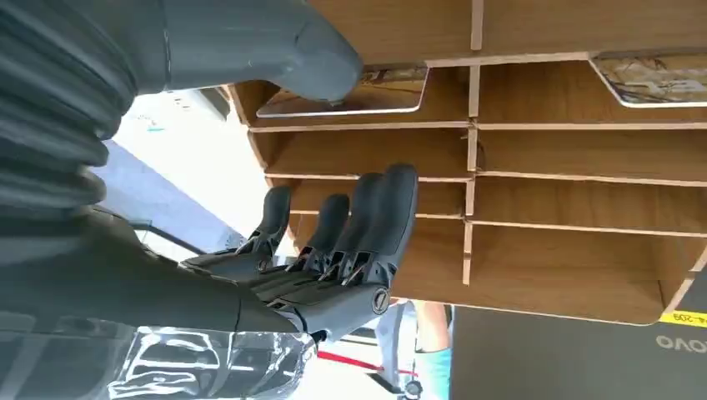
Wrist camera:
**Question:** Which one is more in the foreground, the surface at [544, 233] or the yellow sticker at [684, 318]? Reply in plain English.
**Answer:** Of the two, the surface at [544, 233] and the yellow sticker at [684, 318], the one nearest the camera is the surface at [544, 233].

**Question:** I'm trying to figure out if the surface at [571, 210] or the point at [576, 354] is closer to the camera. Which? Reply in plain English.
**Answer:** In this photo, of the surface at [571, 210] and the point at [576, 354], the one closer to the camera is the surface at [571, 210].

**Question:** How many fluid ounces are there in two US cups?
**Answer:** 16 fluid ounces

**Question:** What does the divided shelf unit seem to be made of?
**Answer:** It seems to be made of wood or a wood-like board.

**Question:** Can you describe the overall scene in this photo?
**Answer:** A dark robotic hand with jointed fingers reaches in from the left, in front of a brown shelf unit divided into compartments. A couple of the compartments hold flat, pale-edged items with a brownish pattern. Behind it are a bright floor and part of a person.

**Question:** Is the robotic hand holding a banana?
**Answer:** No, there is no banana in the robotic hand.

